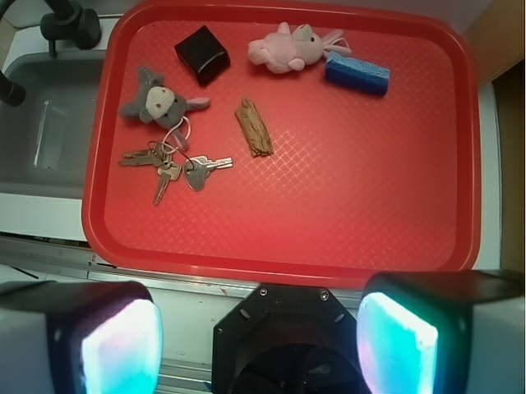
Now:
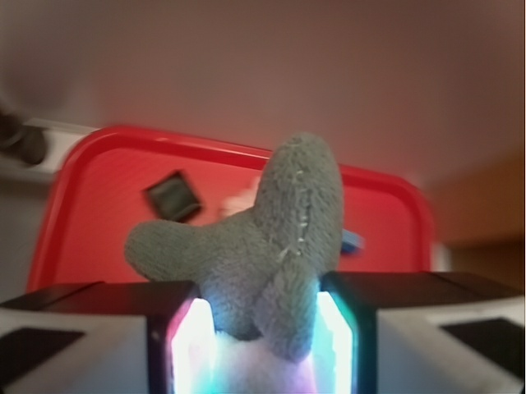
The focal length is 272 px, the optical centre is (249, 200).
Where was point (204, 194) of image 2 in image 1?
[233, 49]
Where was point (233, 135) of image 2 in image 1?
out of view
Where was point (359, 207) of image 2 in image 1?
[390, 52]
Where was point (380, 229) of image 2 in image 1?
[413, 73]
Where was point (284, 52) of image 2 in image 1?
out of view
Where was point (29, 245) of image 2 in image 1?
[94, 111]
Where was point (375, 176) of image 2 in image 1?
[404, 19]
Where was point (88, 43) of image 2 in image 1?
out of view
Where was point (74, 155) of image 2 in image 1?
[121, 30]
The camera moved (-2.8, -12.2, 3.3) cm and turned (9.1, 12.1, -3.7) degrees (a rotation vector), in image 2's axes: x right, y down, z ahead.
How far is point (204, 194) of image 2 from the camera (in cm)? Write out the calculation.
Same point in image 1: (233, 49)
Lens distortion: small
With the camera's turn undone = (233, 49) rotated by (-9.1, -12.1, 3.7) degrees = (185, 95)
Parallax in y = 95 − 194 = -99 px
Pixels from centre = 95 − 200 = -105 px
Depth = (focal length × move down − pixels from centre × move ahead) ÷ parallax = (272 × (-12.2) − (-105) × 3.3) ÷ (-99) = (-3318.4 − (-346.5)) ÷ (-99) = -2971.9 ÷ (-99) = 30.0 cm
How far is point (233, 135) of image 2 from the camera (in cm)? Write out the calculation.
Same point in image 1: out of view, so can't triangulate
Depth by eye ≈ 29.7 cm
